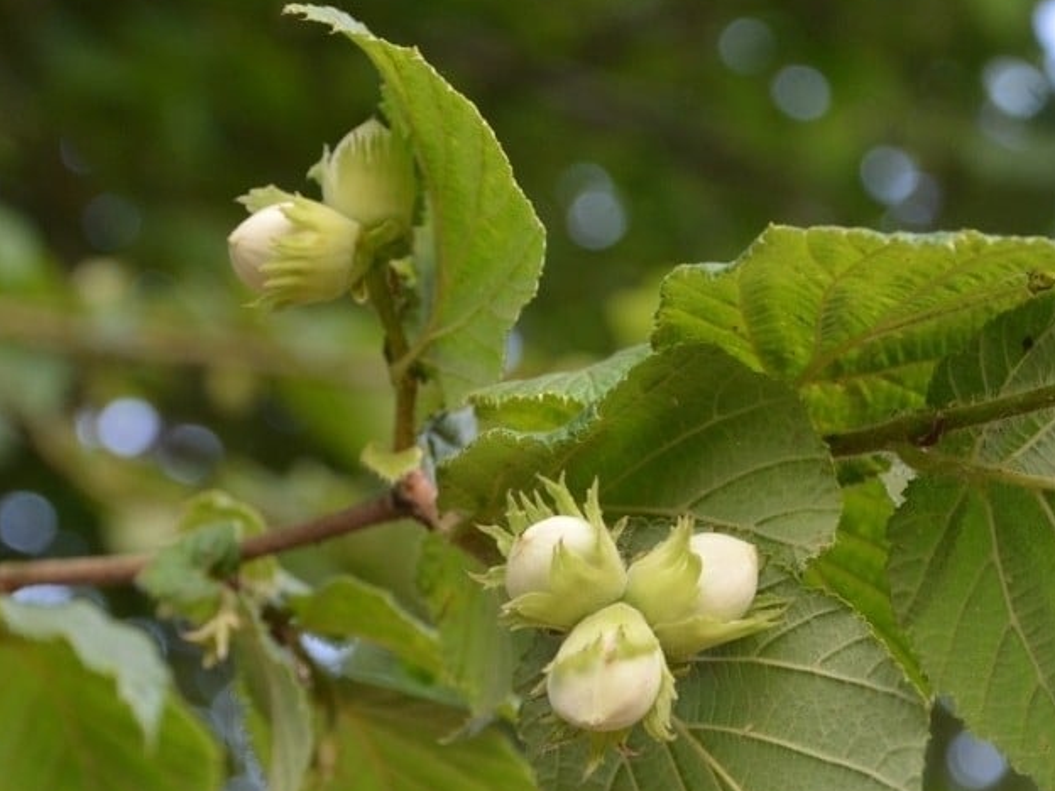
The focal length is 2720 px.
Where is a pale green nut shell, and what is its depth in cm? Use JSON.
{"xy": [611, 673], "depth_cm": 36.4}
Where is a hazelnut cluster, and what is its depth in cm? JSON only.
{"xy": [619, 605], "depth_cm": 37.3}
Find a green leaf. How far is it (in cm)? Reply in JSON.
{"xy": [869, 306], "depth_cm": 39.3}
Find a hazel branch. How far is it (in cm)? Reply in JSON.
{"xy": [962, 416], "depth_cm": 39.6}
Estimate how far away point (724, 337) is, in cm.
40.3
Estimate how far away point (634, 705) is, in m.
0.365
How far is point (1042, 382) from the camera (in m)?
0.387
